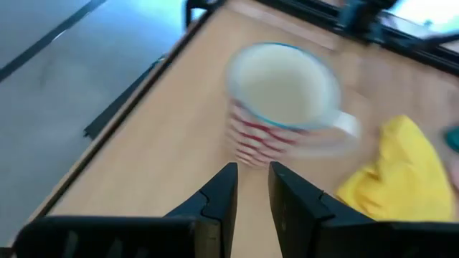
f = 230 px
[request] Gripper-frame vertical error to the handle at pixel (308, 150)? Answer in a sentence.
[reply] The up/down move of the end effector in its own frame that lines it up with the handle at pixel (308, 150) is 13.2 cm down.
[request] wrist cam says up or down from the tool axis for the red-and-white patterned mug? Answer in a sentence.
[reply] Shift up, then it points at the red-and-white patterned mug.
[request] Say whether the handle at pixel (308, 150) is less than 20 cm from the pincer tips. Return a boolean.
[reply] False
